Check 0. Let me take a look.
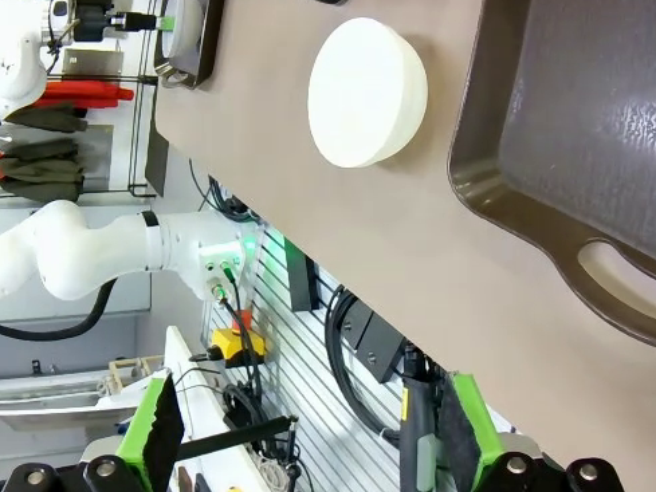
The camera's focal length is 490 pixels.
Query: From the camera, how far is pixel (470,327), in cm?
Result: 32.6 cm
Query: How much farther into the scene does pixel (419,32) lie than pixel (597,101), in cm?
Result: 11.4 cm
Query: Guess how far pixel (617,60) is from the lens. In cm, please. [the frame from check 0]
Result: 22.0 cm
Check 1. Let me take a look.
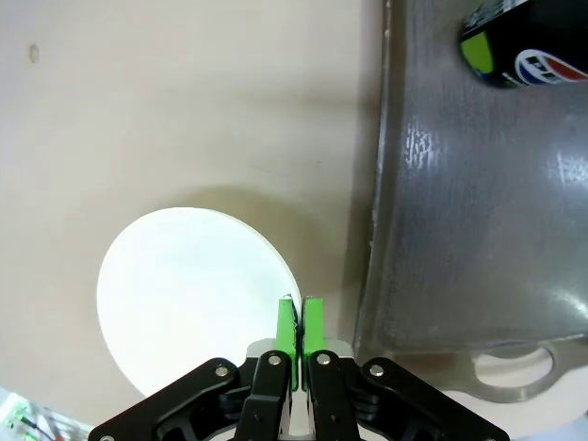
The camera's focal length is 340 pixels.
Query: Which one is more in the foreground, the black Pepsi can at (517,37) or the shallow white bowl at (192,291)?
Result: the black Pepsi can
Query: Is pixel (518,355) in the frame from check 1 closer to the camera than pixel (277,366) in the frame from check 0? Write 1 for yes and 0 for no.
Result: 1
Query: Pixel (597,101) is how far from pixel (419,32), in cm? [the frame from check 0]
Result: 16.3 cm
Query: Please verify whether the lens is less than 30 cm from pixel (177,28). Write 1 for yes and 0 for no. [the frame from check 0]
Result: 0
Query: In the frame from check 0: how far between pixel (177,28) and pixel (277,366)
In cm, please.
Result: 59.8 cm
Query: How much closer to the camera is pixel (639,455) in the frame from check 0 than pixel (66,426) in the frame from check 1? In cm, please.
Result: 25.7 cm
